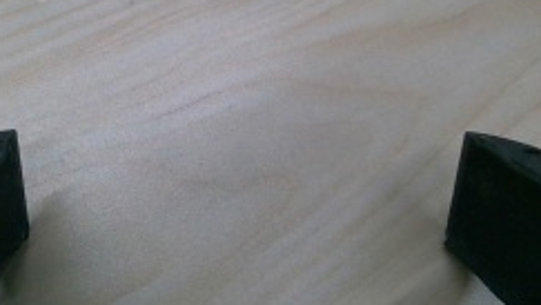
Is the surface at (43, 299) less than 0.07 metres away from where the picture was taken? no
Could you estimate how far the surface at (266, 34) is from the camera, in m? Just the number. 0.125
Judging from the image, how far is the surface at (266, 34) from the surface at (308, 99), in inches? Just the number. 0.8
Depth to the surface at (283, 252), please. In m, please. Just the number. 0.103
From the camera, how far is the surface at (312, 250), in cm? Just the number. 10.4
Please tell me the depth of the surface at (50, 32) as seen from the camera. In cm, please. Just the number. 11.7
